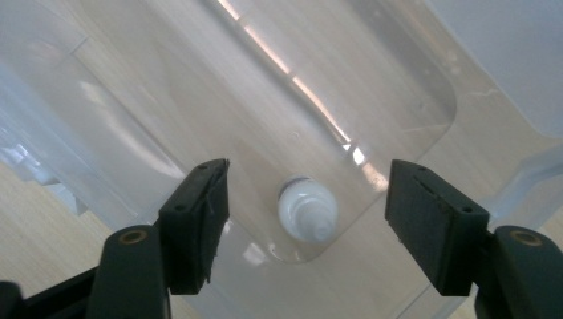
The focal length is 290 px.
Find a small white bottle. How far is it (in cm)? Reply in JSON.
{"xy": [307, 208], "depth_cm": 15.0}
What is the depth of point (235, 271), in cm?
20.2
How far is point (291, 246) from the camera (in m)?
0.204
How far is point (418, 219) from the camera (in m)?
0.085
